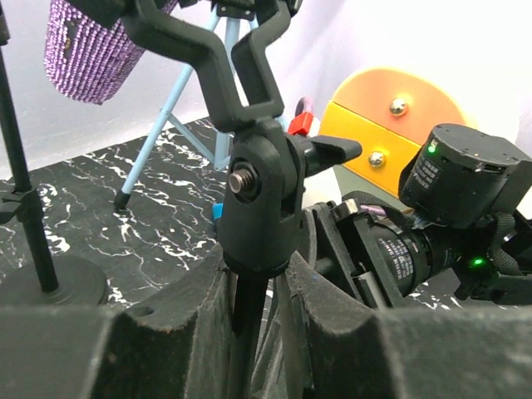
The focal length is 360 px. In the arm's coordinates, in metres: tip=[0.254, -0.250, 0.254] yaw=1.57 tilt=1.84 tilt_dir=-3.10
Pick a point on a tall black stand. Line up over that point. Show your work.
Tall black stand: at (34, 286)
Spot straight below the gripper: below the image
Error right in the image ≈ -0.204 m
Error up in the image ≈ 0.148 m
Image right, in the arm's axes = (cos(yaw), sin(yaw)) = (cos(1.57), sin(1.57)) = (0.001, 1.000)
Image up, in the arm's axes = (-sin(yaw), cos(yaw)) = (-1.000, 0.001)
Move = error right × image right + error up × image up = -0.204 × (0.001, 1.000) + 0.148 × (-1.000, 0.001) = (-0.148, -0.204) m
Target = tip + move = (0.254, -0.250) + (-0.148, -0.204) = (0.106, -0.454) m
Length of the move = √((-0.148)² + (-0.204)²) = 0.252 m
Lined up to begin with (within 0.02 m)? 0.252 ≥ 0.02, so no
